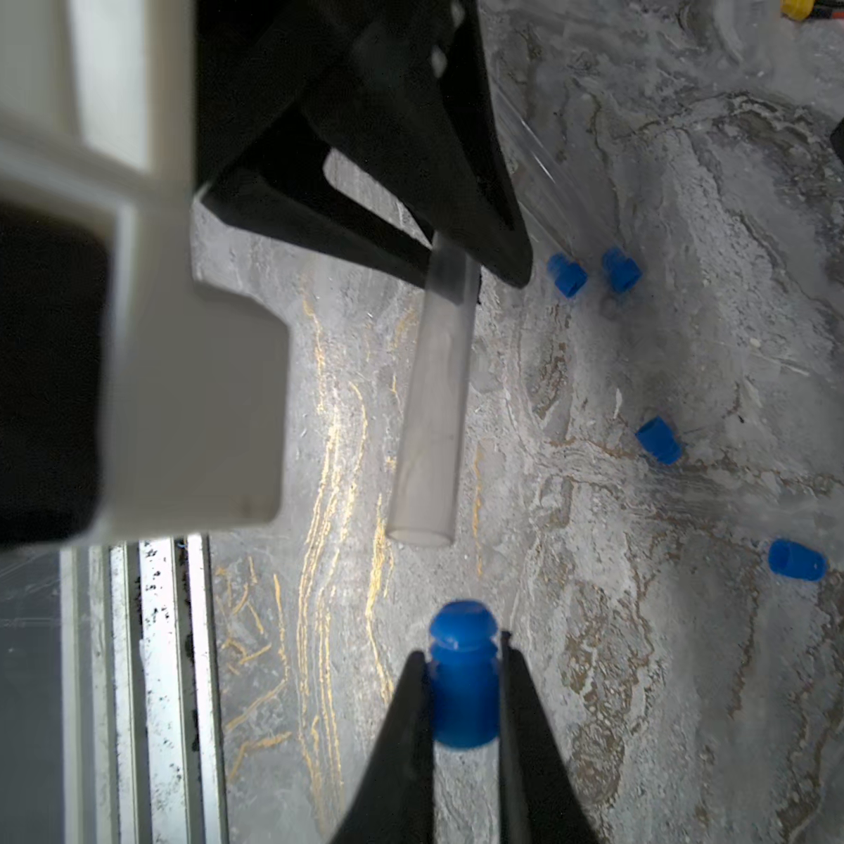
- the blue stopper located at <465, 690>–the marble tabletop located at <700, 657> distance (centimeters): 19.9
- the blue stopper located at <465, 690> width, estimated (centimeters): 1.2
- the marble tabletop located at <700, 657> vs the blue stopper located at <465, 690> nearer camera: blue stopper
